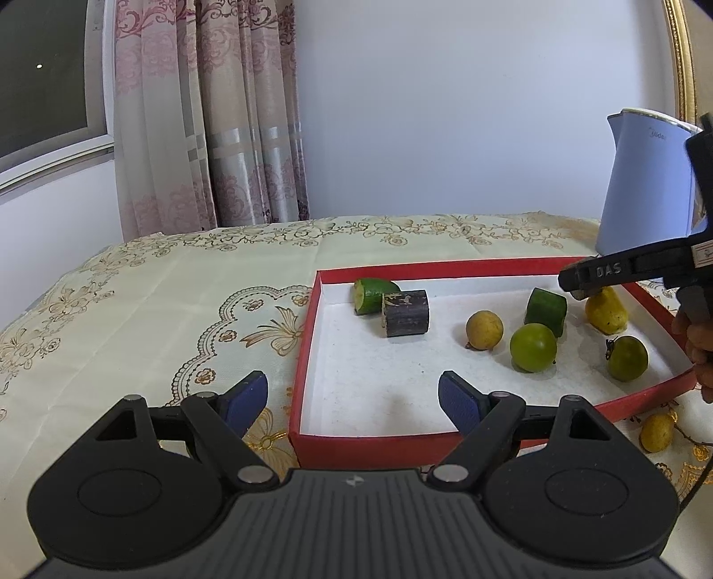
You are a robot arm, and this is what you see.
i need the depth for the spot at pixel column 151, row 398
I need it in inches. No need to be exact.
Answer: About 8 inches
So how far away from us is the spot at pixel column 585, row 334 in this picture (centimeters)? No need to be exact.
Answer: About 24 centimeters
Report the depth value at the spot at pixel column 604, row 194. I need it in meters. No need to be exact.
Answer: About 0.81 meters
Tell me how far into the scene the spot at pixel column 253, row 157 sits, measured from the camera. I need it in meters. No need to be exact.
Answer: About 0.83 meters
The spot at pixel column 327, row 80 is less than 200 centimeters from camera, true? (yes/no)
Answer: Yes
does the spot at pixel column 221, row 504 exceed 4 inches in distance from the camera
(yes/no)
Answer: No
